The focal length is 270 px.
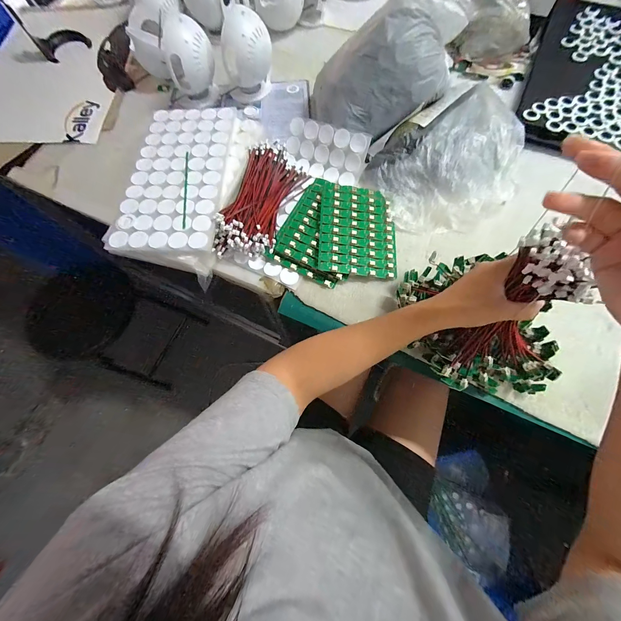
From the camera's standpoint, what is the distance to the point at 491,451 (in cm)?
82.6

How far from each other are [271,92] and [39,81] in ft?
2.130

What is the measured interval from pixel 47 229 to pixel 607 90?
44.53 inches

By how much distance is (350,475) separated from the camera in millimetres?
330

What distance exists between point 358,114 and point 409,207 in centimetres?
17.9

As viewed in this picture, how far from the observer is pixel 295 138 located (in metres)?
0.502

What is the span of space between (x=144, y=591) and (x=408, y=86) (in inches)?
24.85

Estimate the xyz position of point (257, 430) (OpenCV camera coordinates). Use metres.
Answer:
(-0.052, 0.119, 0.268)

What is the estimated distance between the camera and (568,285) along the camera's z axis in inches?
8.98

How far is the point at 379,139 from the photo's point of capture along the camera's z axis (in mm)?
490

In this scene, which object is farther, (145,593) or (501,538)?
(501,538)

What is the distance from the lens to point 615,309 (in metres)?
0.185

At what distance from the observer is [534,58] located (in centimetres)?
58.4

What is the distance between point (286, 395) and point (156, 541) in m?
0.167

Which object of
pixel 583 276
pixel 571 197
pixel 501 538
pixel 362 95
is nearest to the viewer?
pixel 571 197

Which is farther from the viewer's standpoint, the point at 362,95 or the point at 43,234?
the point at 43,234

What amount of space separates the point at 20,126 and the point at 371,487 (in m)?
1.186

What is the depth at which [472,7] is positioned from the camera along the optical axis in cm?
55.4

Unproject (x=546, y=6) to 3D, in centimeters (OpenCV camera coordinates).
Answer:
(48.6, -62.6, 55.5)

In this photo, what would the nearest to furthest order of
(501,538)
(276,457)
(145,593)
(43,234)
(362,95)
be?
(145,593) < (276,457) < (362,95) < (43,234) < (501,538)

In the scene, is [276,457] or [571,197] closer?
[571,197]

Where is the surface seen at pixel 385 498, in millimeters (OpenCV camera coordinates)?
(85, 213, 305)

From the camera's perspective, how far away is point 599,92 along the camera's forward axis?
1.673 feet
